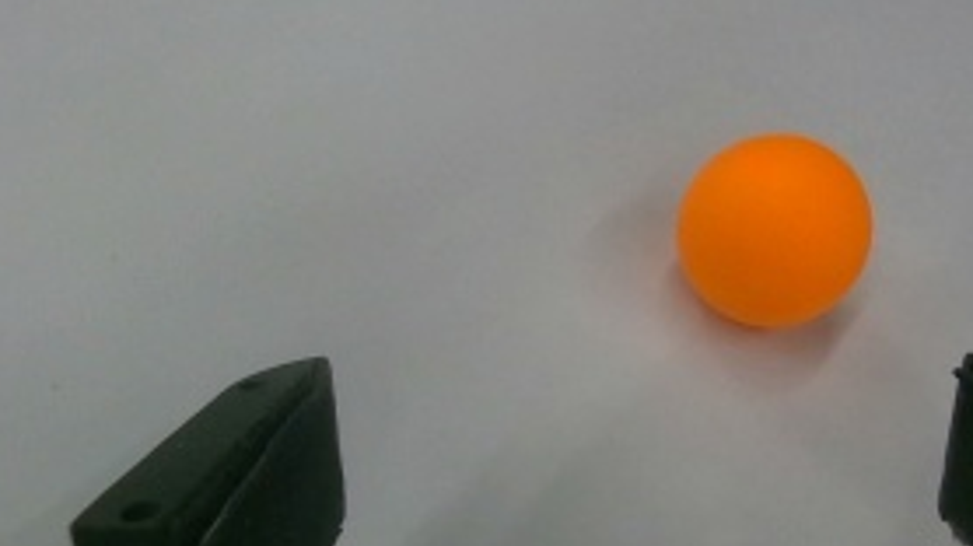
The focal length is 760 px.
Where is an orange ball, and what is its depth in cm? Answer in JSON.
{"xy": [775, 208], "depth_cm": 14.5}
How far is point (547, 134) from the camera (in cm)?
19.8
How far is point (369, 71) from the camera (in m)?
0.202
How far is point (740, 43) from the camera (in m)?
0.235
